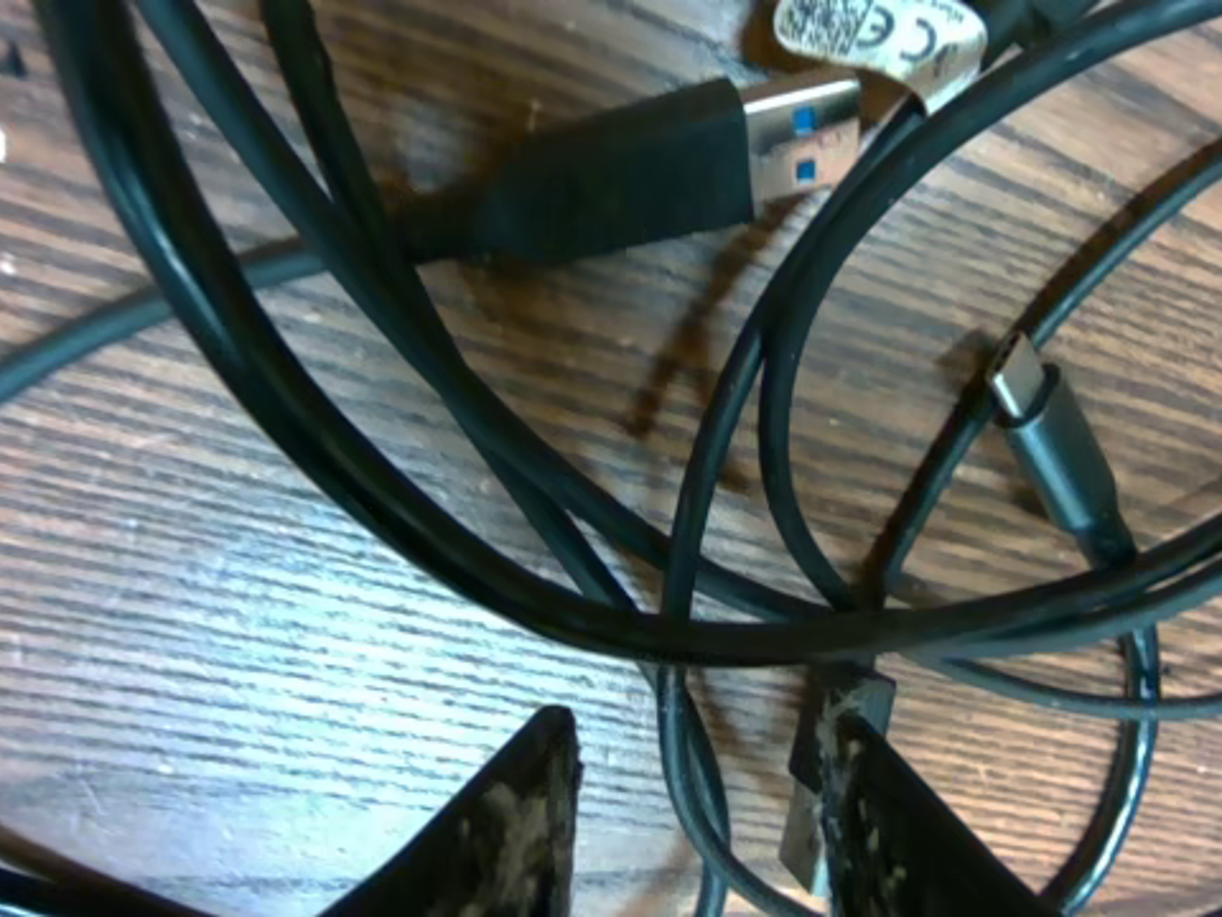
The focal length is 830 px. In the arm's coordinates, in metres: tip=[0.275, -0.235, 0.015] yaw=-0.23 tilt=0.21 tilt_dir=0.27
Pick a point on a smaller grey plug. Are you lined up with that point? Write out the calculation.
Smaller grey plug: at (1052, 447)
Where the gripper would land: (678, 658)
Gap right in the picture ≈ 0.046 m
Gap up in the picture ≈ 0.030 m
Picture right, in the arm's axes = (cos(yaw), sin(yaw)) = (cos(-0.23), sin(-0.23)) = (0.974, -0.228)
Picture up, in the arm's axes = (-sin(yaw), cos(yaw)) = (0.228, 0.974)
Move = gap right × picture right + gap up × picture up = 0.046 × (0.974, -0.228) + 0.030 × (0.228, 0.974) = (0.052, 0.019) m
New position = tip + move = (0.275, -0.235) + (0.052, 0.019) = (0.327, -0.216) m
Distance to move = √(0.052² + 0.019²) = 0.055 m
Lined up (within 0.02 m)? 0.055 ≥ 0.02, so no
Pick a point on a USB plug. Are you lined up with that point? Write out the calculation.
USB plug: at (655, 156)
Where the gripper would land: (678, 658)
Gap right in the picture ≈ -0.003 m
Gap up in the picture ≈ 0.065 m
Picture right, in the arm's axes = (cos(yaw), sin(yaw)) = (cos(-0.23), sin(-0.23)) = (0.974, -0.228)
Picture up, in the arm's axes = (-sin(yaw), cos(yaw)) = (0.228, 0.974)
Move = gap right × picture right + gap up × picture up = -0.003 × (0.974, -0.228) + 0.065 × (0.228, 0.974) = (0.012, 0.064) m
New position = tip + move = (0.275, -0.235) + (0.012, 0.064) = (0.287, -0.171) m
Distance to move = √(0.012² + 0.064²) = 0.065 m
Lined up (within 0.02 m)? 0.065 ≥ 0.02, so no
